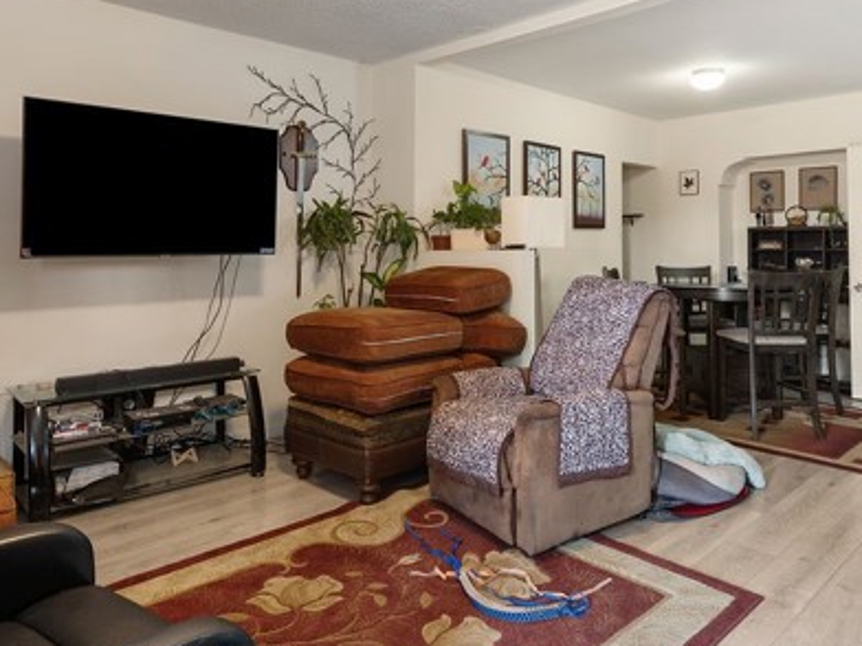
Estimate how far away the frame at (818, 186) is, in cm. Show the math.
Edges: (819, 166), (818, 211)
True span ~ 40.3 cm
Span in the image = sqrt((819 - 818)**2 + (211 - 166)**2) = 45 px
Focal length ~ 630 px
Depth = focal length * true span / span in the image = 630 * 40.3 / 45 = 564.2 cm
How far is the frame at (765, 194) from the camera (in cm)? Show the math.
Edges: (767, 170), (767, 213)
True span ~ 41.1 cm
Span in the image = 213 - 170 = 43 px
Depth = focal length * true span / span in the image = 630 * 41.1 / 43 = 602.2 cm
